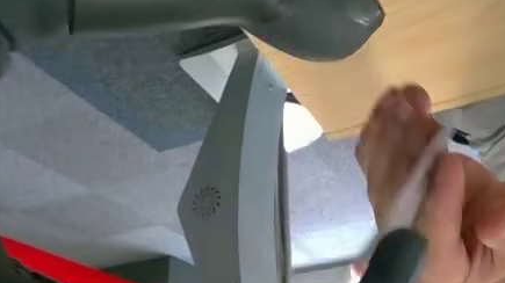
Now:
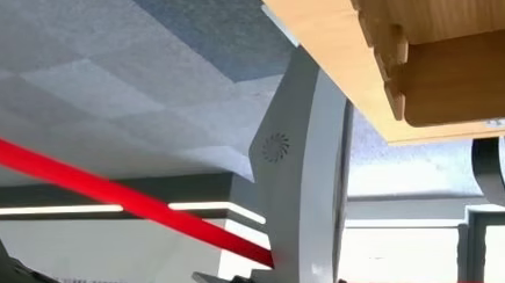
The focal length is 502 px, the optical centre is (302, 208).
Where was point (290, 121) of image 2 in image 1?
[220, 171]
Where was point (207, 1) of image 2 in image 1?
[122, 63]
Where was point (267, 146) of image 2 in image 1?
[197, 202]
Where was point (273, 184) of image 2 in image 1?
[207, 240]
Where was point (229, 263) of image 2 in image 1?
out of view
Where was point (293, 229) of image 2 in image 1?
out of view
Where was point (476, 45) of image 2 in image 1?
out of view
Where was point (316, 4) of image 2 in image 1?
out of view
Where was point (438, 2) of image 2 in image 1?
out of view
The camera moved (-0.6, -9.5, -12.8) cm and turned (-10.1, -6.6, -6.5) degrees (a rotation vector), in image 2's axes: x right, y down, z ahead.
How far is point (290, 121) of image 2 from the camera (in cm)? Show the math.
In image 1: (220, 171)
Lens distortion: small
Corrected for the turn = (220, 171) rotated by (10.1, 6.6, 6.5) degrees = (287, 75)
Disparity in y = 75 - 121 = -46 px
Pixels from centre = 75 - 208 = -133 px
Depth = (focal length * move down - pixels from centre * move ahead) / disparity = (502 * (-9.5) - (-133) * (-12.8)) / (-46) = (-4769 - 1702.4) / (-46) = -6471.4 / (-46) = 140.7 cm
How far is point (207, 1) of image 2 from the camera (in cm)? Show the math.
In image 1: (122, 63)
Lens distortion: small
Corrected for the turn = (122, 63) rotated by (10.1, 6.6, 6.5) degrees = (198, -50)
Disparity in y = -50 - 1 = -51 px
Pixels from centre = -50 - 208 = -258 px
Depth = (focal length * move down - pixels from centre * move ahead) / disparity = (502 * (-9.5) - (-258) * (-12.8)) / (-51) = (-4769 - 3302.4) / (-51) = -8071.4 / (-51) = 158.3 cm
